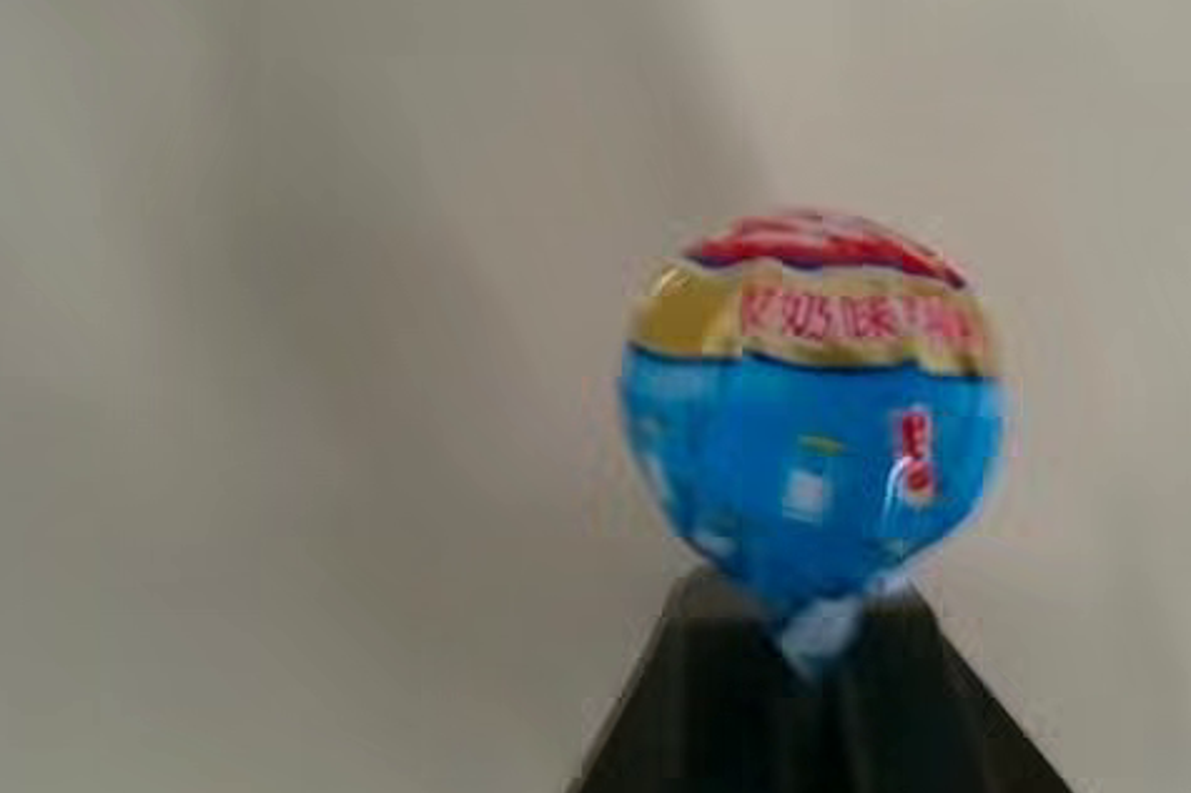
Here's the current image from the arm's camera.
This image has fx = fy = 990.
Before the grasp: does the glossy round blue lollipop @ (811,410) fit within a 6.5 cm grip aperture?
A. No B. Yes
B.
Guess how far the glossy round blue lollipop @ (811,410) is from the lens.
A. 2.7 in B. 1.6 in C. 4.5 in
A.
